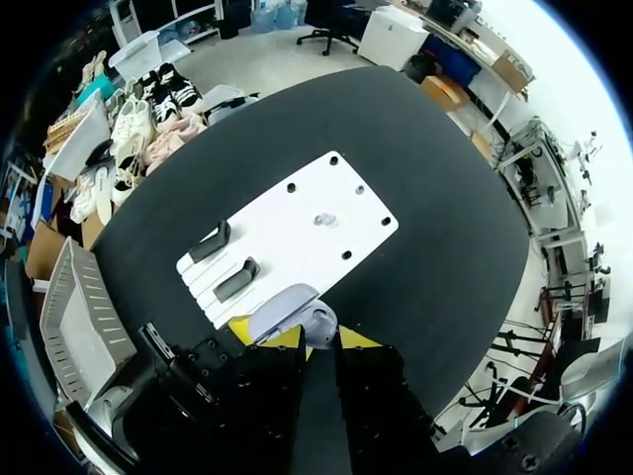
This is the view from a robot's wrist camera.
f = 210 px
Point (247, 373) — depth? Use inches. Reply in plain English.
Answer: Point (247, 373) sits 3.2 in from the camera.
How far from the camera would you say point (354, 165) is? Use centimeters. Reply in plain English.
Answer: The distance from the camera to point (354, 165) is 31.8 cm.
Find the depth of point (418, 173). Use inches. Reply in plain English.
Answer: From the lens, point (418, 173) is about 13.3 in away.
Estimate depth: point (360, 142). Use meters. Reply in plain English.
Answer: From the viewpoint of this photo, point (360, 142) is 0.329 m away.
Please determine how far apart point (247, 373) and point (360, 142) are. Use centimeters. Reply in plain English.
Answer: The distance from point (247, 373) to point (360, 142) is 36.3 cm.
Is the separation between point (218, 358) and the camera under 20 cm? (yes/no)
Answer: Yes.
